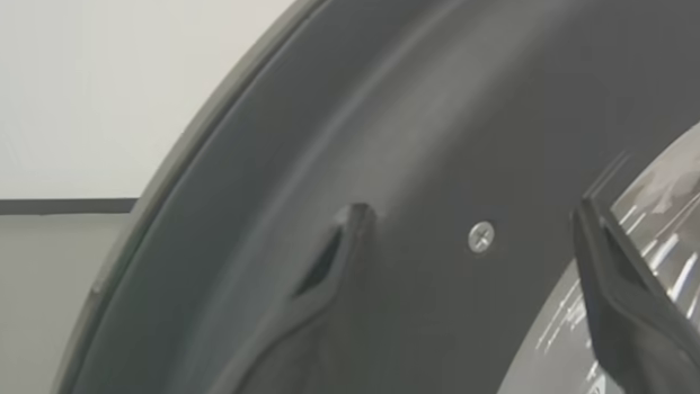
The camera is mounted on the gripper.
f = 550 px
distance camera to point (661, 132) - 116mm
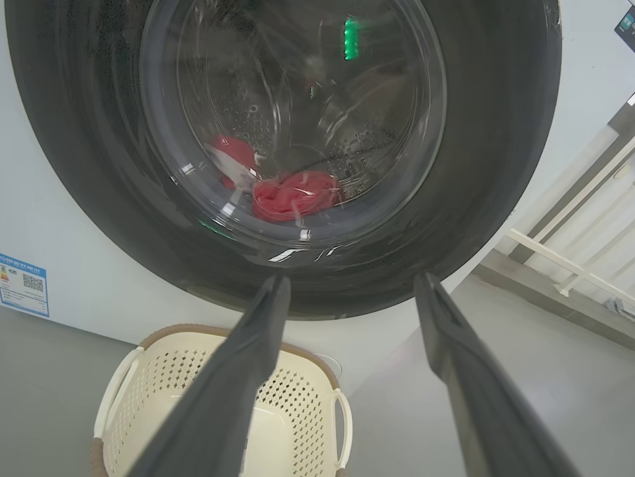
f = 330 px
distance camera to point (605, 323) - 1407mm
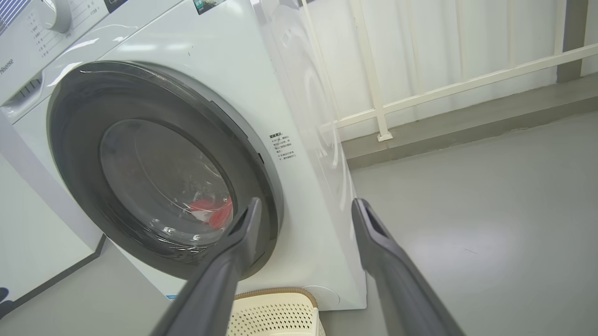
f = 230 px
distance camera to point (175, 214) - 577mm
